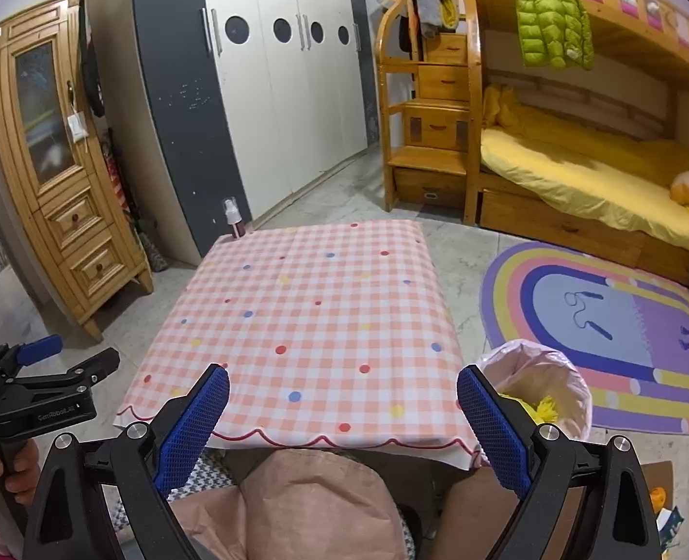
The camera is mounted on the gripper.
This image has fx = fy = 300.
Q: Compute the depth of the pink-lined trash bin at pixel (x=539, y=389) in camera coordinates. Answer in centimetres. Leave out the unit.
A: 51.0
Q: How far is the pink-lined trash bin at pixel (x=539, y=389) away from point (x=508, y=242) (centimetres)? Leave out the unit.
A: 92.2
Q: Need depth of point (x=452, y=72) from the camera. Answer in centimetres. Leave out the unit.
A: 150.6
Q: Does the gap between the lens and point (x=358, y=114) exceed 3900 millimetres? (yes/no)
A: no
